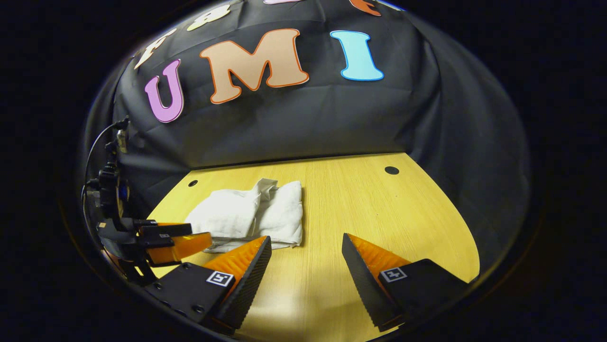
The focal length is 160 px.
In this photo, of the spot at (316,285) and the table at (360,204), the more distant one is the table at (360,204).
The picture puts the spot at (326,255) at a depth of 271 millimeters.
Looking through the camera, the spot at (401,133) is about 521 millimeters away.
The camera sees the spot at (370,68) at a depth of 380 millimeters.
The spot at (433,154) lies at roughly 517 millimeters from the camera.
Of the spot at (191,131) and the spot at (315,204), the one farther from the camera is the spot at (191,131).
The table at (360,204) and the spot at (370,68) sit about 538 millimeters from each other.
